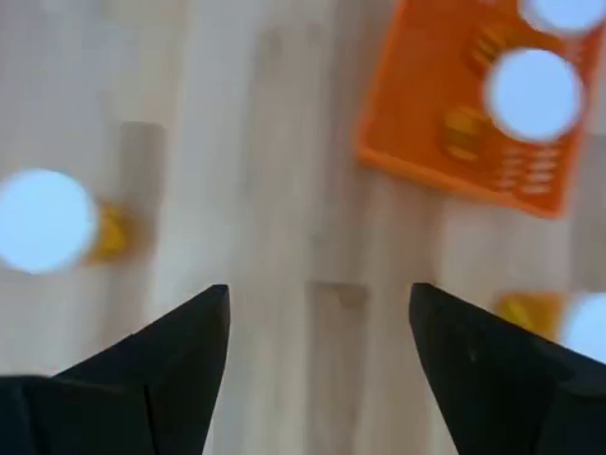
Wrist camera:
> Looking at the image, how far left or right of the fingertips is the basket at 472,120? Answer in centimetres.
Right by 10.8 centimetres
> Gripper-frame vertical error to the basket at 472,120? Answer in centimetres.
Up by 3.3 centimetres
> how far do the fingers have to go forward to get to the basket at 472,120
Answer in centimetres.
Approx. 17.3 centimetres
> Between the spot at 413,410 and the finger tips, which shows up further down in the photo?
The spot at 413,410
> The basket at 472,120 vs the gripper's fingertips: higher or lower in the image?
Higher
